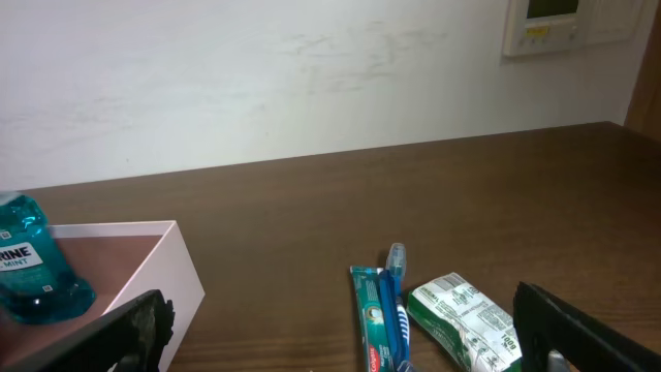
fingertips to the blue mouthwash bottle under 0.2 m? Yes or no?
No.

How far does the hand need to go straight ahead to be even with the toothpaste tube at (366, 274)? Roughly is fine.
0.19 m.

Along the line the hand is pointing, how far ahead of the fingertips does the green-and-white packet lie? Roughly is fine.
0.11 m.

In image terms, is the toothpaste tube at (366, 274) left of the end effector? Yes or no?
No.

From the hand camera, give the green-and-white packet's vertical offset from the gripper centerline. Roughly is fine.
Down: 0.12 m.

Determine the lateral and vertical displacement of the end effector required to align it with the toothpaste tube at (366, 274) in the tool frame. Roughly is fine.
Right: 0.04 m, then down: 0.14 m.

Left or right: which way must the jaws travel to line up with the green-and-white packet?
Right.

